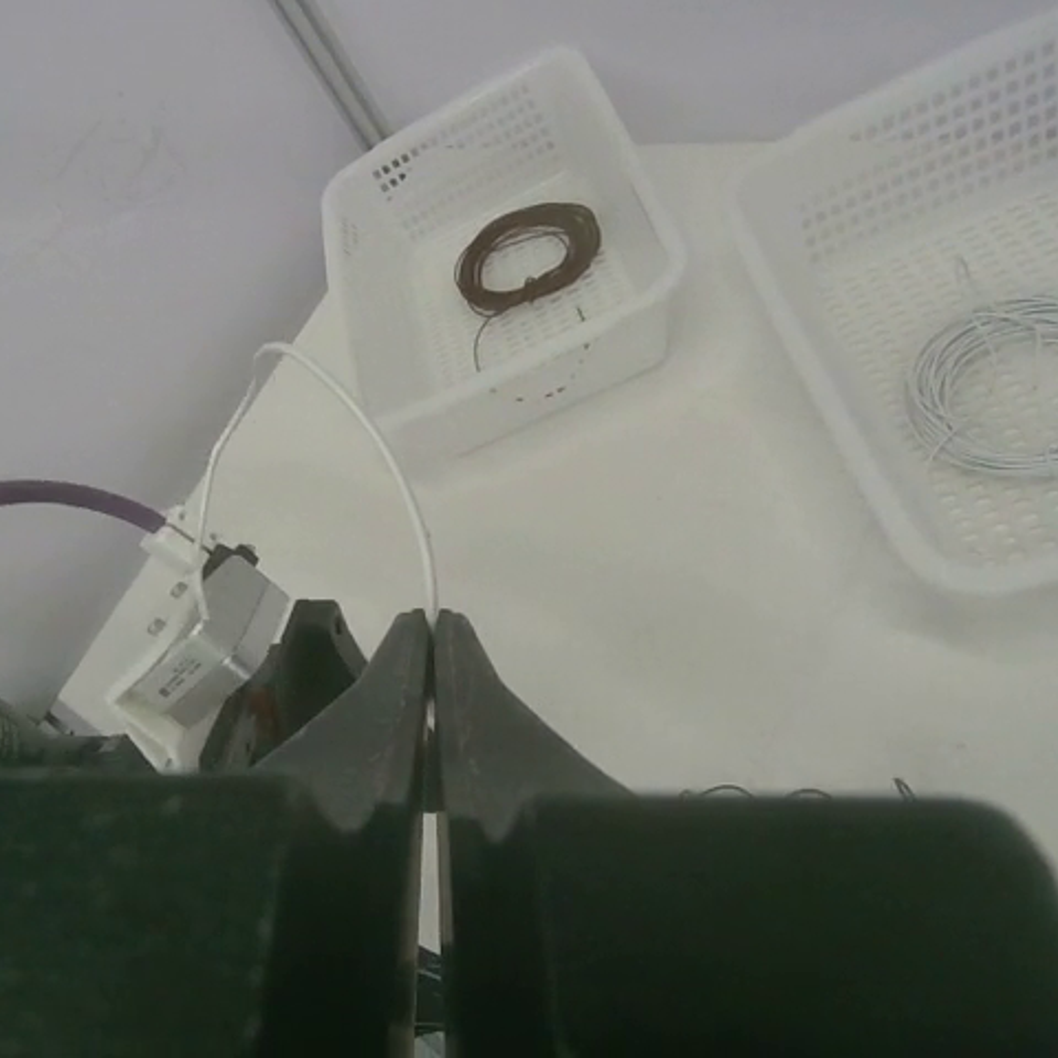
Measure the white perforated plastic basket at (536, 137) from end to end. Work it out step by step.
Real span ≈ 25.7 cm
Edges: (348, 338), (646, 185)
Span in the image = sqrt((646 - 348)^2 + (338 - 185)^2) = 335 px
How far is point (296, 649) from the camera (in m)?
0.305
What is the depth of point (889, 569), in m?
0.517
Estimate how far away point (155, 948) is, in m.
0.030
